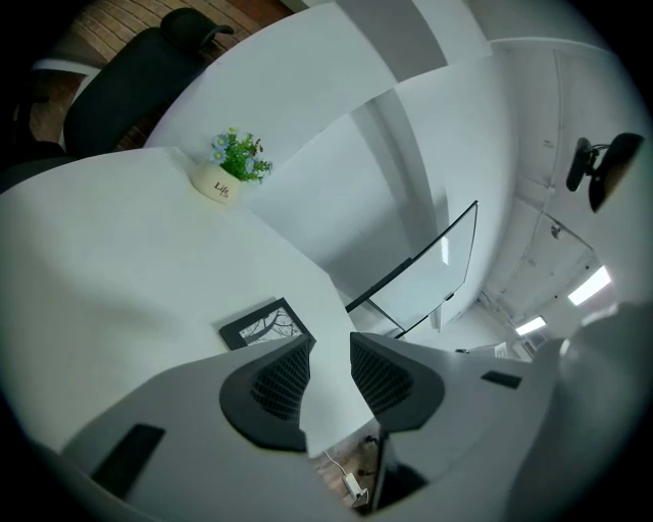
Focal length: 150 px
Q1. In terms of distance to the camera, which is greater: the spot at [194, 308] or the spot at [378, 243]?
A1. spot at [378, 243]

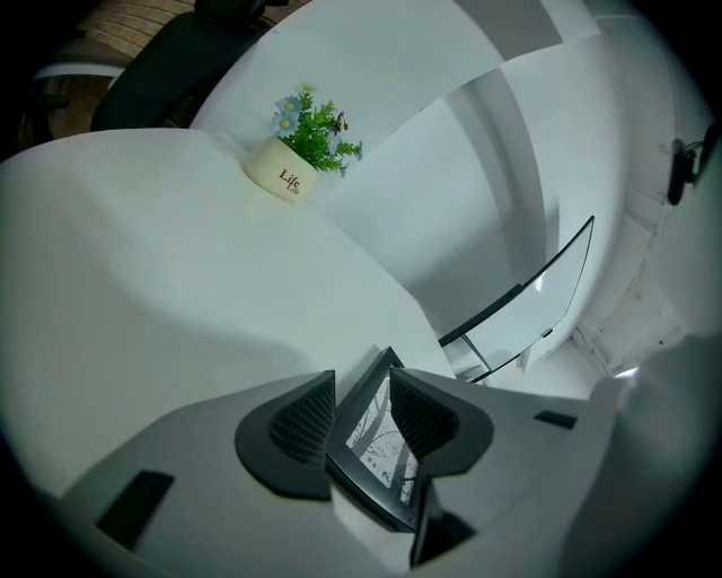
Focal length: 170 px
Q2. In terms of distance to the camera, which is greater: the spot at [267, 270] or the spot at [413, 406]?
A2. spot at [267, 270]

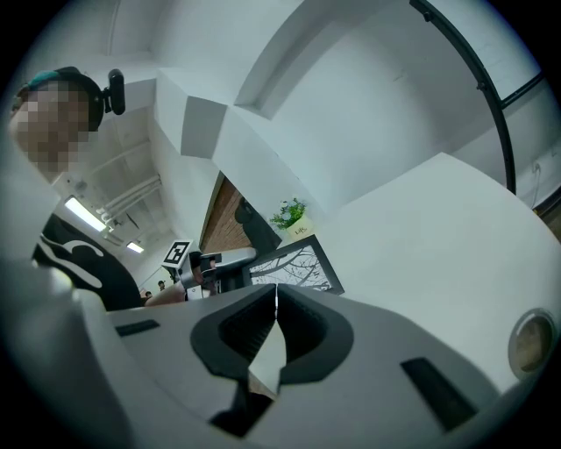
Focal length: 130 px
Q3. In terms of distance to the camera, which is greater: the spot at [399, 245] or the spot at [269, 151]?
A3. spot at [269, 151]

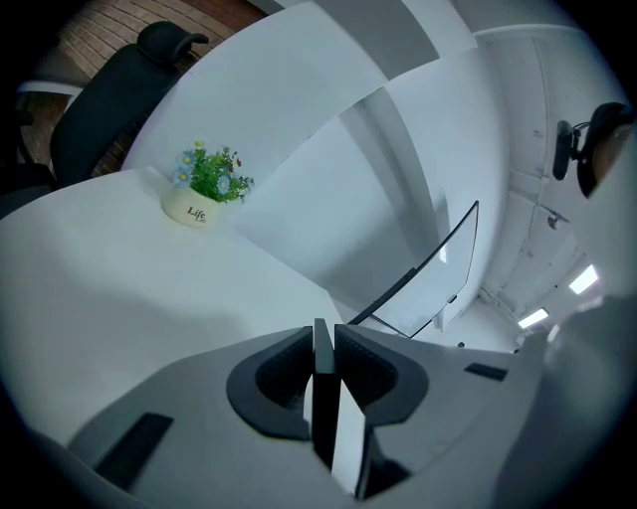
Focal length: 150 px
Q4. In terms of distance to the camera, which is greater: the spot at [284, 179] or the spot at [223, 141]?
A4. spot at [284, 179]

